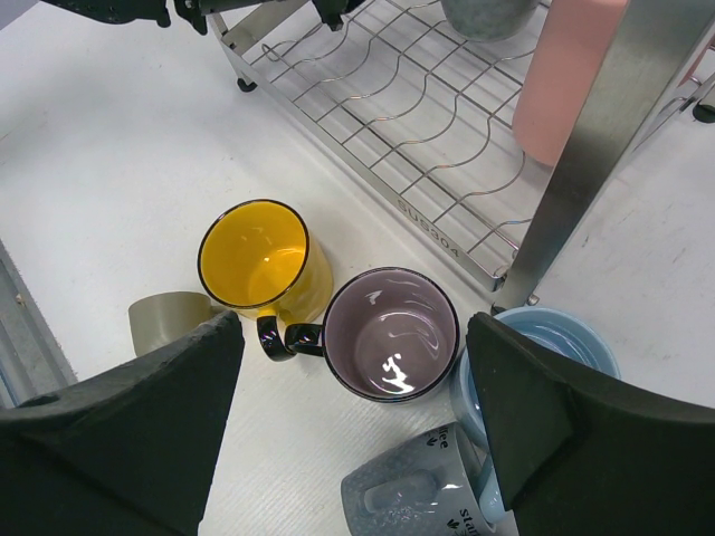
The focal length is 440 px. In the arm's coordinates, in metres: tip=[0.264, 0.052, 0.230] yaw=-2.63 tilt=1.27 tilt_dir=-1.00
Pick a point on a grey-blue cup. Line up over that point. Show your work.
Grey-blue cup: at (426, 488)
Going straight down, the gripper lands at: (408, 391)
Error right in the image ~ 0.013 m
Error up in the image ~ -0.065 m
Image right, in the arm's axes = (cos(yaw), sin(yaw)) = (cos(-2.63), sin(-2.63)) = (-0.872, -0.490)
Image up, in the arm's axes = (-sin(yaw), cos(yaw)) = (0.490, -0.872)
Move = error right * image right + error up * image up = 0.013 * (-0.872, -0.490) + (-0.065) * (0.490, -0.872) = (-0.043, 0.050) m
Goal = tip + move = (0.264, 0.052) + (-0.043, 0.050) = (0.221, 0.102) m
Distance to move = sqrt((-0.043)**2 + 0.050**2) = 0.066 m
Already lined up (within 0.02 m)? 0.066 >= 0.02, so no
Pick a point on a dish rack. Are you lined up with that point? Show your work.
Dish rack: at (410, 101)
Going straight down, the gripper lands at: (408, 391)
Error right in the image ~ 0.014 m
Error up in the image ~ 0.293 m
Image right, in the arm's axes = (cos(yaw), sin(yaw)) = (cos(-2.63), sin(-2.63)) = (-0.872, -0.490)
Image up, in the arm's axes = (-sin(yaw), cos(yaw)) = (0.490, -0.872)
Move = error right * image right + error up * image up = 0.014 * (-0.872, -0.490) + 0.293 * (0.490, -0.872) = (0.131, -0.262) m
Goal = tip + move = (0.264, 0.052) + (0.131, -0.262) = (0.395, -0.210) m
Distance to move = sqrt(0.131**2 + (-0.262)**2) = 0.293 m
Lined up (within 0.02 m)? 0.293 >= 0.02, so no
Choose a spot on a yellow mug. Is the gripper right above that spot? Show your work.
Yellow mug: at (264, 267)
Going straight down, the gripper lands at: (408, 391)
Error right in the image ~ -0.130 m
Error up in the image ~ 0.114 m
Image right, in the arm's axes = (cos(yaw), sin(yaw)) = (cos(-2.63), sin(-2.63)) = (-0.872, -0.490)
Image up, in the arm's axes = (-sin(yaw), cos(yaw)) = (0.490, -0.872)
Move = error right * image right + error up * image up = -0.130 * (-0.872, -0.490) + 0.114 * (0.490, -0.872) = (0.169, -0.036) m
Goal = tip + move = (0.264, 0.052) + (0.169, -0.036) = (0.433, 0.016) m
Distance to move = sqrt(0.169**2 + (-0.036)**2) = 0.173 m
Lined up (within 0.02 m)? 0.173 >= 0.02, so no
